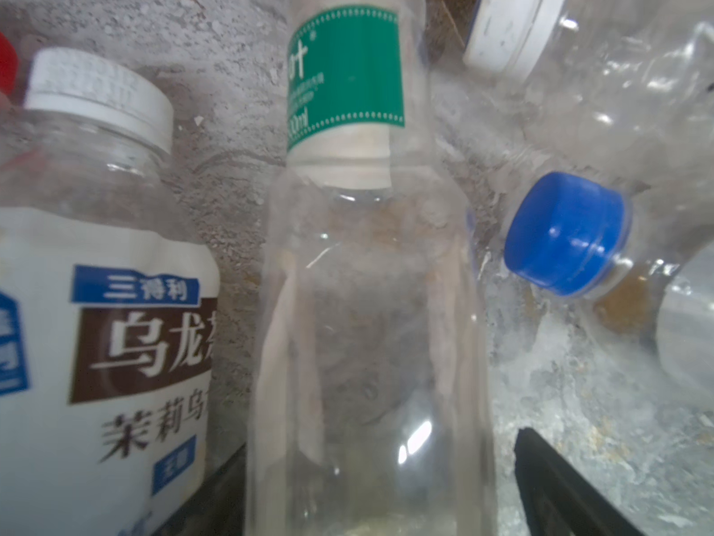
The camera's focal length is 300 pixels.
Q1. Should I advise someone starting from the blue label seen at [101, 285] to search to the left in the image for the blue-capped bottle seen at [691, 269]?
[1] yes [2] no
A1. [2]

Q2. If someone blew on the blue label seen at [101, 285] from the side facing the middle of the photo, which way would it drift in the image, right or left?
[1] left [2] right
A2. [1]

